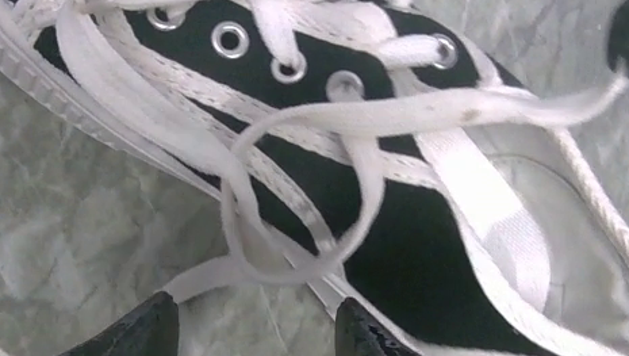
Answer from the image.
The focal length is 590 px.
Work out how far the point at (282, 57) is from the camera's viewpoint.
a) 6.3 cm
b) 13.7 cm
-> b
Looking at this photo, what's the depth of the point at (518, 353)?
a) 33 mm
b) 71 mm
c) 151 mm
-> c
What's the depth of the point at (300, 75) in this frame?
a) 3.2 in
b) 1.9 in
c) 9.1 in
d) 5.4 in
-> d
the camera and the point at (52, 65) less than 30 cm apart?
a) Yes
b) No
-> a
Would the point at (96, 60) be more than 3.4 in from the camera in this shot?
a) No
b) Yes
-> b
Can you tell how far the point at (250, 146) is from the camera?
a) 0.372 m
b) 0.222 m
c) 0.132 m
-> c
